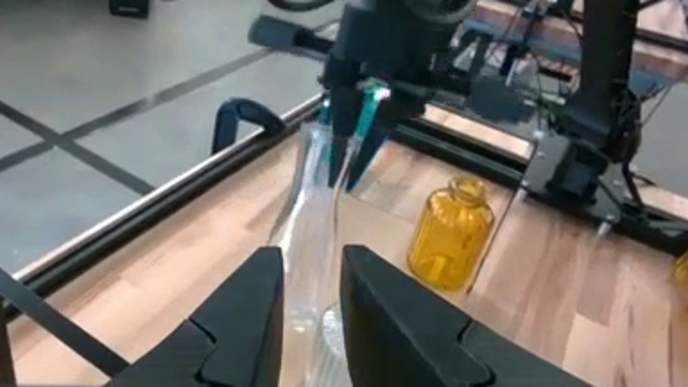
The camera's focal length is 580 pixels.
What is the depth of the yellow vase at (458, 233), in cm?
51.8
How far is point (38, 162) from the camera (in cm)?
222.4
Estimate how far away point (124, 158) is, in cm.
234.0
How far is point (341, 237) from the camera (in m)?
0.580
